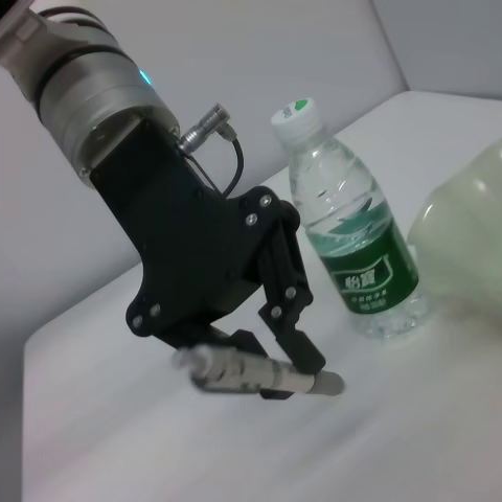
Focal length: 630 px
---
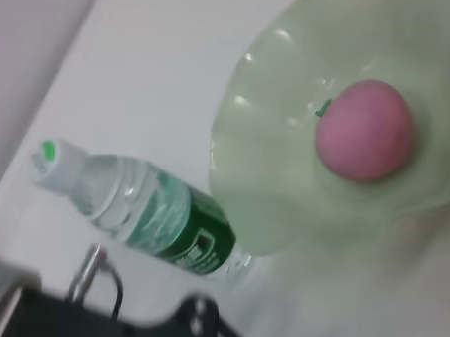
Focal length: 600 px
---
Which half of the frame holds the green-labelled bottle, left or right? left
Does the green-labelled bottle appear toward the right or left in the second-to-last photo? right
